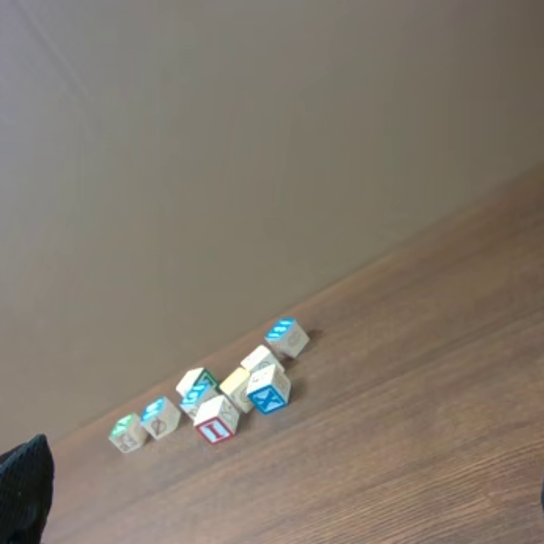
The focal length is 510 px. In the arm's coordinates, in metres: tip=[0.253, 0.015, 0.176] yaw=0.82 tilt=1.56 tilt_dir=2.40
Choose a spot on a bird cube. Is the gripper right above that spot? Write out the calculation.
Bird cube: at (288, 338)
Spot straight below the gripper: below the image
Gap right in the image: about -0.129 m
Gap up in the image: about 0.396 m
Image right, in the arm's axes = (cos(yaw), sin(yaw)) = (cos(0.82), sin(0.82)) = (0.682, 0.731)
Image up, in the arm's axes = (-sin(yaw), cos(yaw)) = (-0.731, 0.682)
Move = gap right * image right + gap up * image up = -0.129 * (0.682, 0.731) + 0.396 * (-0.731, 0.682) = (-0.377, 0.176) m
New position = tip + move = (0.253, 0.015) + (-0.377, 0.176) = (-0.124, 0.191) m
Distance to move = sqrt((-0.377)^2 + 0.176^2) = 0.416 m
Lined up (within 0.02 m)? 0.416 >= 0.02, so no
